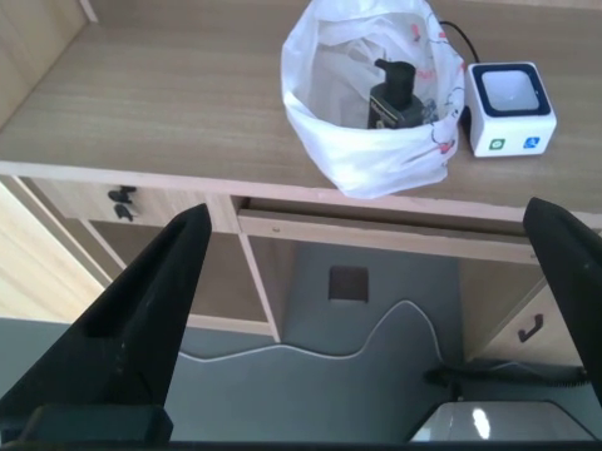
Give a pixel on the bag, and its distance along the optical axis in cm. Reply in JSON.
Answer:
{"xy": [359, 138], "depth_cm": 42.1}

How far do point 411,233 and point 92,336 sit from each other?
532mm

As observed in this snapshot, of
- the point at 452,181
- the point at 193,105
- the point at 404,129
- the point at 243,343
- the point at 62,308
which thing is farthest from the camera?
the point at 243,343

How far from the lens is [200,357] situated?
1.116 metres

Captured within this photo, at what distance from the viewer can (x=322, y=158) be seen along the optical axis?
452mm

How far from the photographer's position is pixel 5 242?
0.766 meters

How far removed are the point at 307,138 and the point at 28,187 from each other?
447mm

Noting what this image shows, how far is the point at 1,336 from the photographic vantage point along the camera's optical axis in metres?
1.193

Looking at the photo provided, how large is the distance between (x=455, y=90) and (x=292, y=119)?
195 millimetres

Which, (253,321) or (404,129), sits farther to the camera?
(253,321)

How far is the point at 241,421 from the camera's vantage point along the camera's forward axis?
102.3 cm

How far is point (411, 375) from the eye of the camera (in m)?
1.056

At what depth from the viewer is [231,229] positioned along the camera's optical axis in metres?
0.644

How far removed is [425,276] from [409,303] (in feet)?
0.341

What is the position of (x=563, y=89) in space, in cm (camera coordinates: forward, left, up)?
(61.0, -39.0, 20.2)

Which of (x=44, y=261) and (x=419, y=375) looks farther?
(x=419, y=375)

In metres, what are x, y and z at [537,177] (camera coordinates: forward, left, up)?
(0.512, -0.294, 0.060)

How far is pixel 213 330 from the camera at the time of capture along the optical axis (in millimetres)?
1154
